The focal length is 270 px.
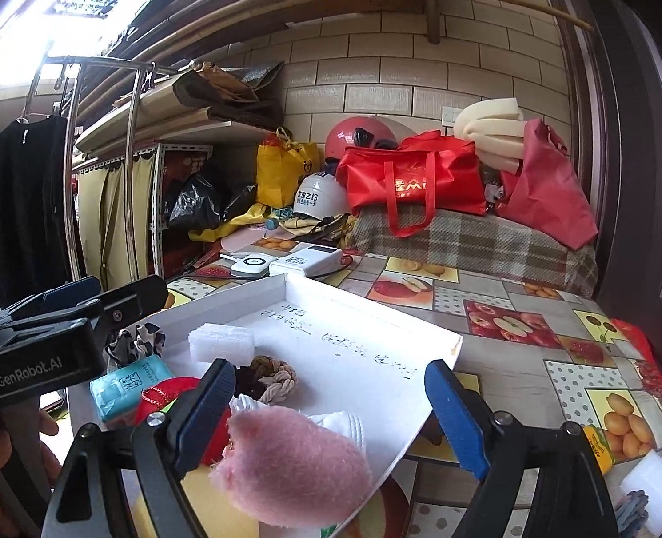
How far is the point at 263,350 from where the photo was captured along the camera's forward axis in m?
0.266

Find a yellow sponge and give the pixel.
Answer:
(217, 520)

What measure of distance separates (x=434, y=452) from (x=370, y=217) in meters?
0.644

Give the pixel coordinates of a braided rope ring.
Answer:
(275, 375)

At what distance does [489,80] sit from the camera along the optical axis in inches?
29.26

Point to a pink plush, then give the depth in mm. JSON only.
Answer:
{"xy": [293, 467], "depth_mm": 91}

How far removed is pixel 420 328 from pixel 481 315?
0.592 feet

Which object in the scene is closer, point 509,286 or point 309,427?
point 309,427

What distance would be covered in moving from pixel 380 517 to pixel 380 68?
4.097 ft

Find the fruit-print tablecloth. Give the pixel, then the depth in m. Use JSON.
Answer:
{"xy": [532, 333], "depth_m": 0.318}

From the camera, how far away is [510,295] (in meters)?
0.453

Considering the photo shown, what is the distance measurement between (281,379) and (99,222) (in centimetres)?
148.7

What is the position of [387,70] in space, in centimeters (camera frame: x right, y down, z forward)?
(22.6, -80.4, 87.6)

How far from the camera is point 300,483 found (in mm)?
87

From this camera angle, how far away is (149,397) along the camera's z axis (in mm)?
130

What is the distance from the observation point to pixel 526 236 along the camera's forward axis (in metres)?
0.568

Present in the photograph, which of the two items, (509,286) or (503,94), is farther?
(503,94)

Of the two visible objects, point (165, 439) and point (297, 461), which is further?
point (297, 461)

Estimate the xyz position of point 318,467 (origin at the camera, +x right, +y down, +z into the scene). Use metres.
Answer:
(-0.005, 0.083, 0.093)

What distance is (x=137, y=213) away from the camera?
0.880m

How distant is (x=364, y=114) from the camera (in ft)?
3.167

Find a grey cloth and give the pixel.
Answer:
[630, 515]
